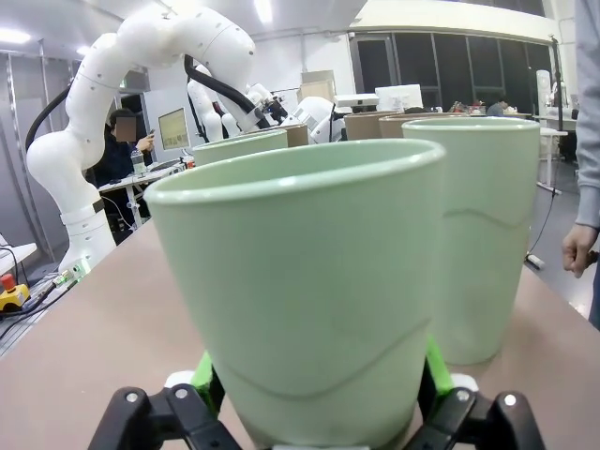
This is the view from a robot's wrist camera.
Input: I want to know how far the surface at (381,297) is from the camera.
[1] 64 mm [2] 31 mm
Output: [1]
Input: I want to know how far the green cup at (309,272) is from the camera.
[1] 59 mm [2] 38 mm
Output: [1]
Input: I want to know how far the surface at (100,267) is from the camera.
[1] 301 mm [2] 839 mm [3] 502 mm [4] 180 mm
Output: [3]
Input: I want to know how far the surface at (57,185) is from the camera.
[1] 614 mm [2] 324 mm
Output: [1]
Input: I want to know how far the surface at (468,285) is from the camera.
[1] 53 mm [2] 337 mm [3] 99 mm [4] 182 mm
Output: [4]
